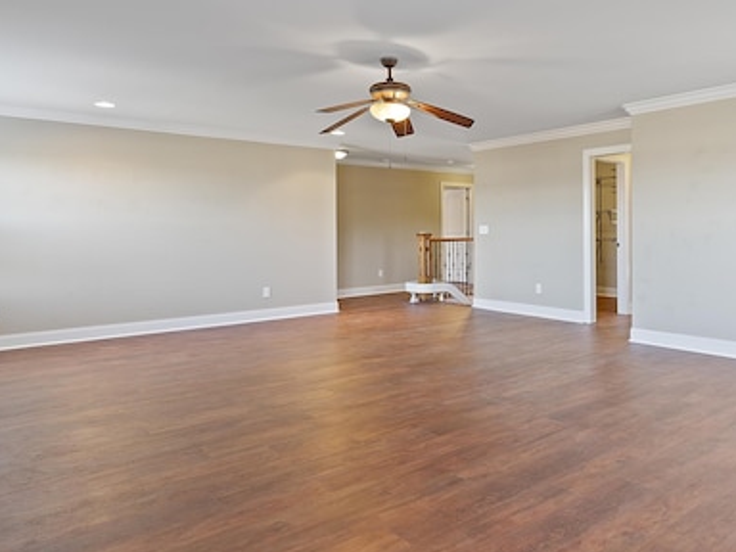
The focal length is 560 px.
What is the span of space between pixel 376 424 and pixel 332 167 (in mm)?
5467

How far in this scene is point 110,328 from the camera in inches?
273

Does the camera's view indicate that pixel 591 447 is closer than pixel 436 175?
Yes

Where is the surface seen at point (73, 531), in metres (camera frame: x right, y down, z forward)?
(-1.18, 1.03, 2.58)

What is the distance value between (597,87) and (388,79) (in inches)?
77.9

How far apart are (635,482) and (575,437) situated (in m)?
0.58

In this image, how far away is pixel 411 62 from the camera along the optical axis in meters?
4.15

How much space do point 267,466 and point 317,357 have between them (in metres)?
2.50

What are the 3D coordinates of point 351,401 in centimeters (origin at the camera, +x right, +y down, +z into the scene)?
(-9, 88, 413)

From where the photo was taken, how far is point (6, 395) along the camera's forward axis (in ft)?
15.3

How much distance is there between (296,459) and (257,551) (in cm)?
86

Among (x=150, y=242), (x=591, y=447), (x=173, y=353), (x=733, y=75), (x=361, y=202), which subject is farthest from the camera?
(x=361, y=202)

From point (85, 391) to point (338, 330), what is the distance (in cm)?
297

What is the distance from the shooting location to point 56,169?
652 cm

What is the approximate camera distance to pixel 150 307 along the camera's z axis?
719cm

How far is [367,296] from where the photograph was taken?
10.4 m

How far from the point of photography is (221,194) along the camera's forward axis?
7543mm

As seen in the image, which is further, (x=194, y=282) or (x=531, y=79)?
(x=194, y=282)

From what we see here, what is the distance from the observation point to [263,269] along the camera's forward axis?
7.96 meters

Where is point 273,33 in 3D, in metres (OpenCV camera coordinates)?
(-0.61, -1.61, 3.65)

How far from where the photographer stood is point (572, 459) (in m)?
2.94

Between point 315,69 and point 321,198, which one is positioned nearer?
point 315,69

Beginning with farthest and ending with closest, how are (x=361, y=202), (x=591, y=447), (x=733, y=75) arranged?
(x=361, y=202) > (x=733, y=75) > (x=591, y=447)
